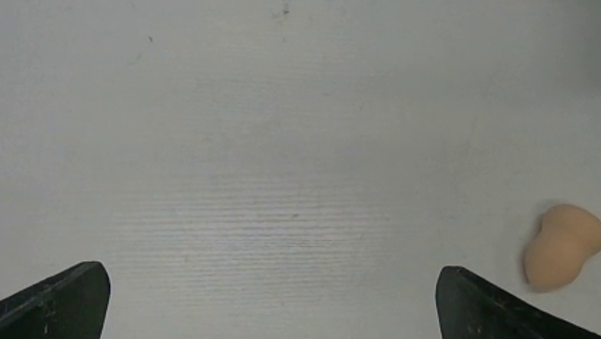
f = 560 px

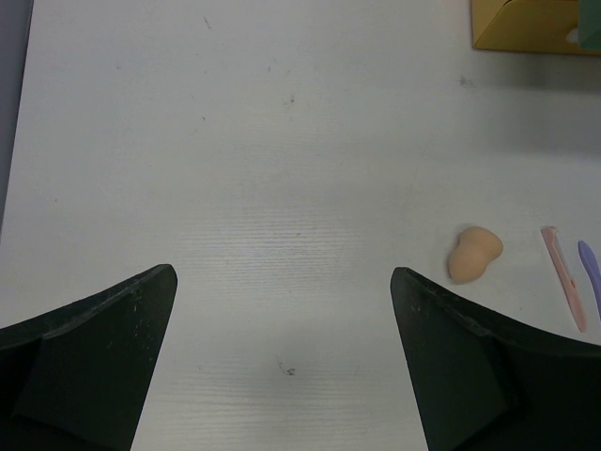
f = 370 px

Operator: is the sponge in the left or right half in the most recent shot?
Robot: right
